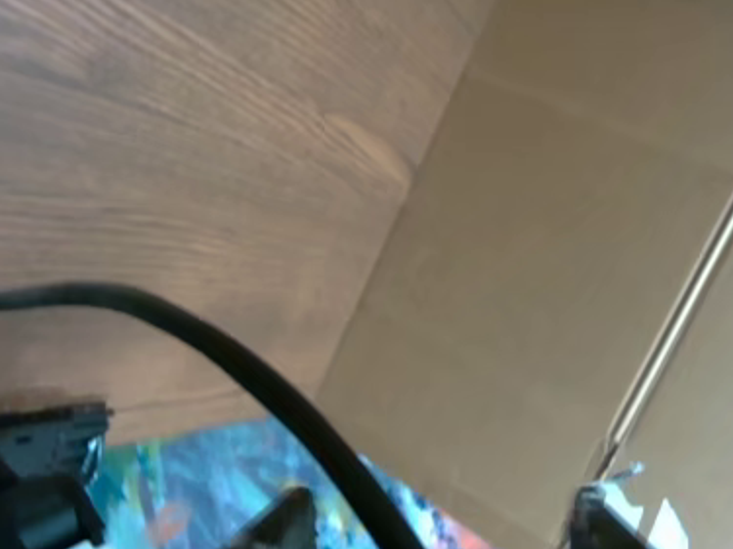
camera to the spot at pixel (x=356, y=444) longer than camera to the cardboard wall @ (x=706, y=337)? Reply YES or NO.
YES

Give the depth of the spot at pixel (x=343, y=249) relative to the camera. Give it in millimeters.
915

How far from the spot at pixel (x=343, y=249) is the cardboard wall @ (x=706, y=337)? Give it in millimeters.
502

